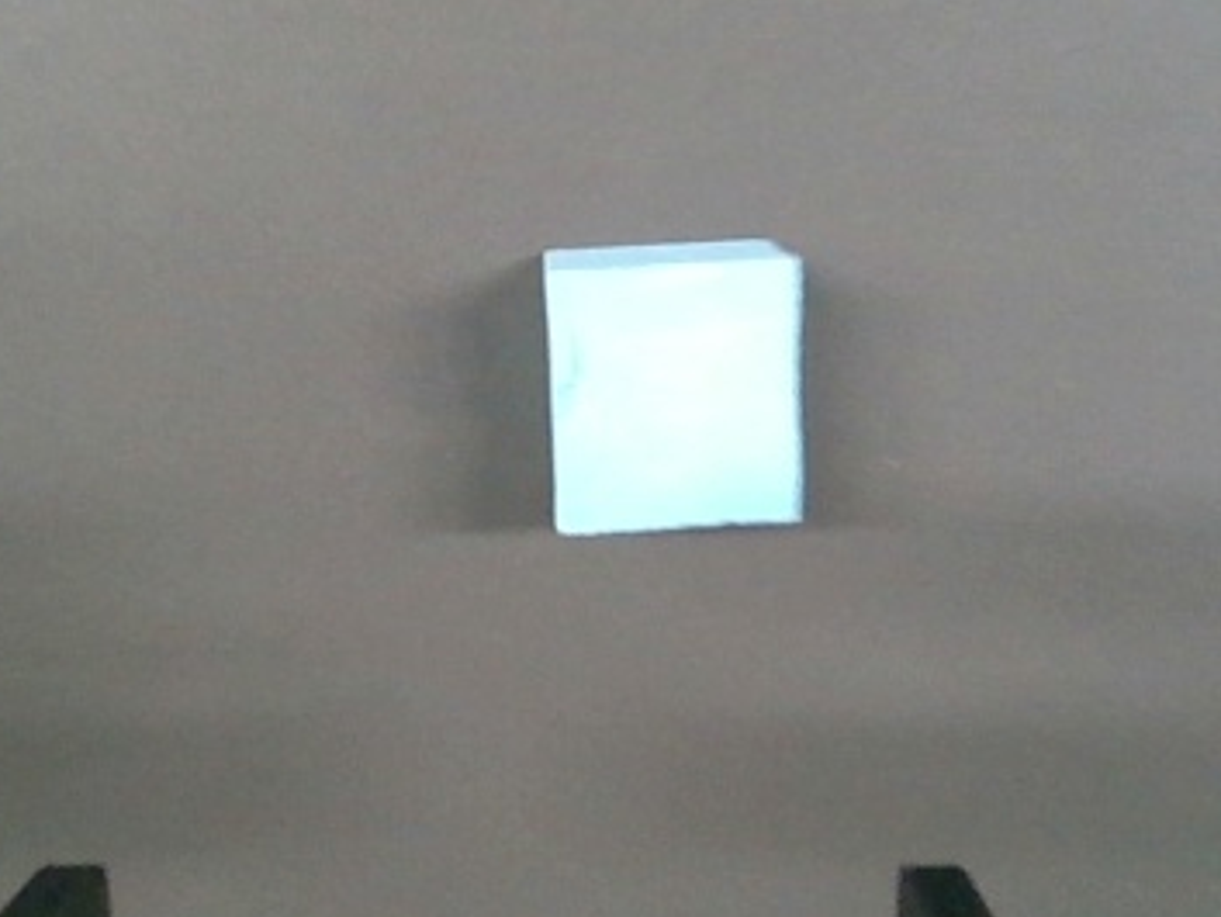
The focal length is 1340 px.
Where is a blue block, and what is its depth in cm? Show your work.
Position in the image: (676, 340)
Endpoints: (552, 393), (801, 382)
Span in the image = √((801 − 552)² + (393 − 382)²) = 249 px
Physical span ≈ 5.7 cm
Depth = focal length × physical span ÷ span in the image = 1340 × 5.7 ÷ 249 = 30.7 cm
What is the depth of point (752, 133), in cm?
35.2
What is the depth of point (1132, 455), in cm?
37.7
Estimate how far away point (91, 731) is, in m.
0.382
